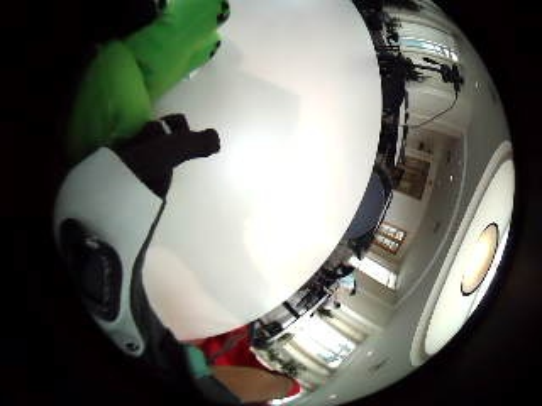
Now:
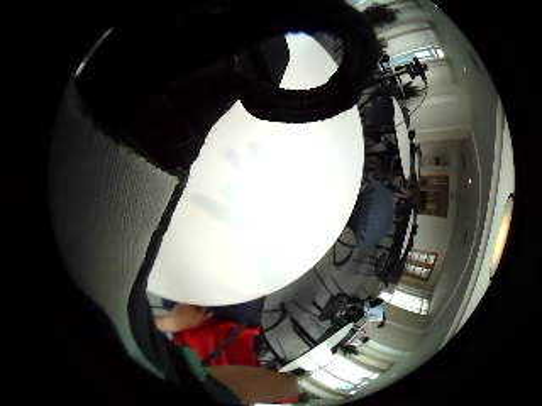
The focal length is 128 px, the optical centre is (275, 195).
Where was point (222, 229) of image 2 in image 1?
[215, 301]
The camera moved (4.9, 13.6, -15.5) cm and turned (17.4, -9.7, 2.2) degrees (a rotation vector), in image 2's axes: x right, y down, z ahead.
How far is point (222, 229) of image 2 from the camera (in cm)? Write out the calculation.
Match in image 1: (215, 301)
Lens distortion: too large to triangulate
Depth by eye: about 26.2 cm
